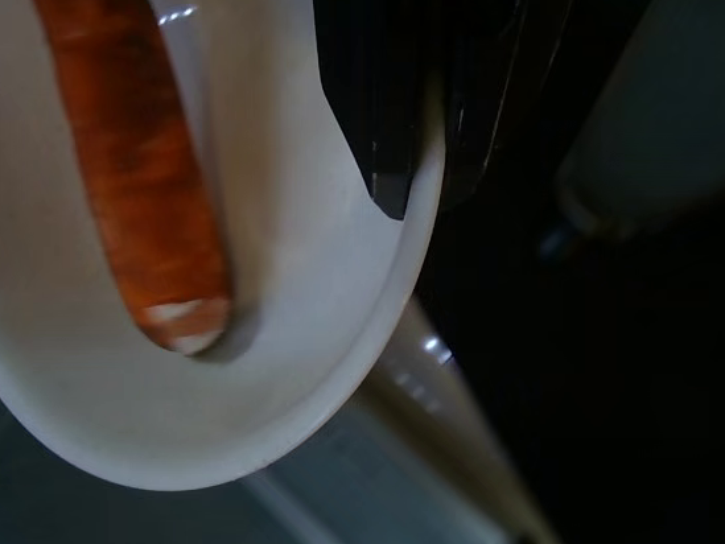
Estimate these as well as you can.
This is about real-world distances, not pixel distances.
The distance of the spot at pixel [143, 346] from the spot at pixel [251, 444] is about 62 mm.
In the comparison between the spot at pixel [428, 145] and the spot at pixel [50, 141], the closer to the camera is the spot at pixel [428, 145].
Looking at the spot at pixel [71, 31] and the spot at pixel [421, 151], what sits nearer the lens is the spot at pixel [421, 151].
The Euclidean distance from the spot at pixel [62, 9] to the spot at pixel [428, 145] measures 110 mm.
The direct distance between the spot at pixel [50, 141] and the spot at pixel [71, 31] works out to 44 mm.
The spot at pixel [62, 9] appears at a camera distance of 131 mm.
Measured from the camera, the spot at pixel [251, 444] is 104 mm away.
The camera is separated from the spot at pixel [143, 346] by 149 mm.
